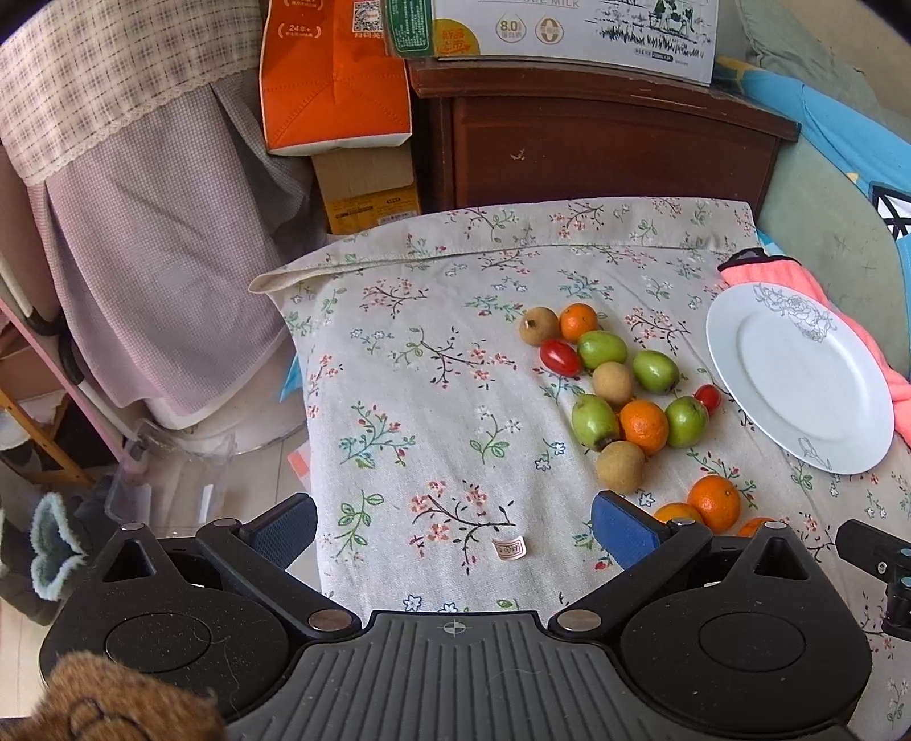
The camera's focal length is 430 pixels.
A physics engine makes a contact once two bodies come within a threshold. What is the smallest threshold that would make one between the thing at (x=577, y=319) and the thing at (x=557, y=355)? 1.3 centimetres.
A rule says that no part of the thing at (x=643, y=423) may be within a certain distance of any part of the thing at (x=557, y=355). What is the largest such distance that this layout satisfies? 4.7 centimetres.
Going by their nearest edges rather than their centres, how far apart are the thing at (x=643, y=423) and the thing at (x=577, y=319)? 7.2 centimetres.
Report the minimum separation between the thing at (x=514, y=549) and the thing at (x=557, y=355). 11.7 centimetres.
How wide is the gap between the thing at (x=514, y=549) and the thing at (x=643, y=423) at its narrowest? 8.2 centimetres.
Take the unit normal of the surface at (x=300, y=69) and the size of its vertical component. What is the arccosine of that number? 58 deg.
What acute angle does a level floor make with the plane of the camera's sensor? 43 deg.
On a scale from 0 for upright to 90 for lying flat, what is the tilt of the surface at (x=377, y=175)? 6 deg.
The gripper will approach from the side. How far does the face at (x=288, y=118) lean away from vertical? 13 deg.
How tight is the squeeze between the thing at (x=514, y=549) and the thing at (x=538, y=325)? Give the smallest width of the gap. 14.0 centimetres.
